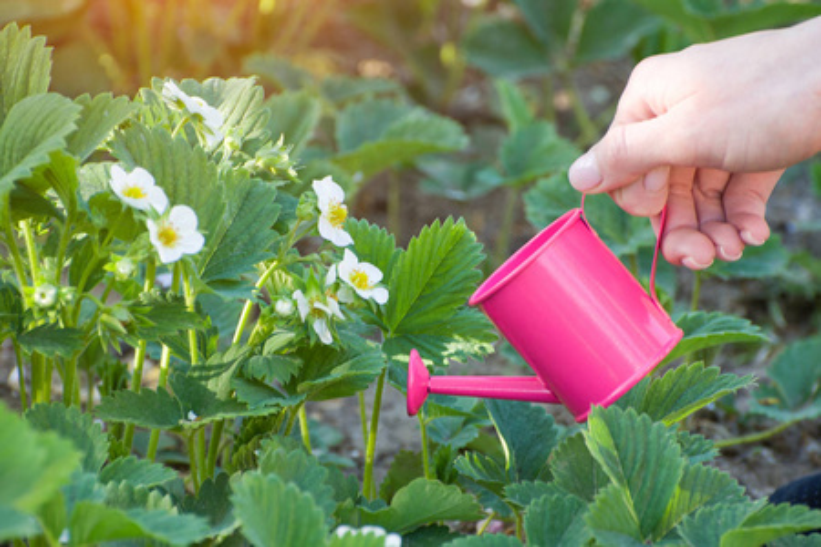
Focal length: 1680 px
Input: Is the point at (373, 283) more distant from the camera than 45 cm? (yes/no)
Output: yes
Input: Depth to the green stem at (373, 440), please.
Output: 83.1 cm
Input: How far from the camera would you say the watering can handle at (655, 250) is?
Output: 83.1 cm
Input: How much is the distance from the pink watering can at (564, 325) to the green stem at (373, 440)?
Output: 11.7 cm
Input: depth of the pink watering can at (564, 325)
Output: 78.3 cm
